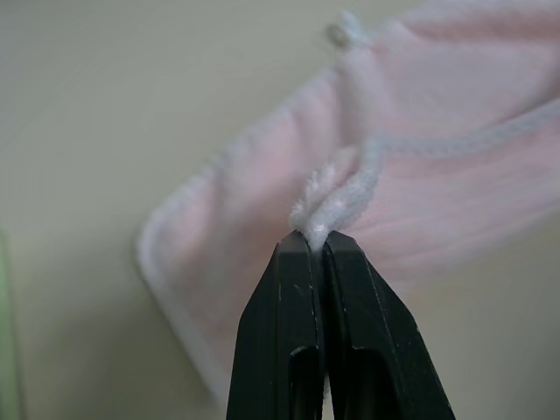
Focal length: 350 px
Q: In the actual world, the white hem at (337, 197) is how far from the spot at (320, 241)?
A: 23 mm
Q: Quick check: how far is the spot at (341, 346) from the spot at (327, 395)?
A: 23 mm
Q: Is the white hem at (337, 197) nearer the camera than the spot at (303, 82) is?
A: Yes
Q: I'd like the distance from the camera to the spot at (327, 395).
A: 77 mm
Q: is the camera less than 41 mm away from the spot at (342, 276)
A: No
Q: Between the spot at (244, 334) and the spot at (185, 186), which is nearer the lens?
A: The spot at (244, 334)
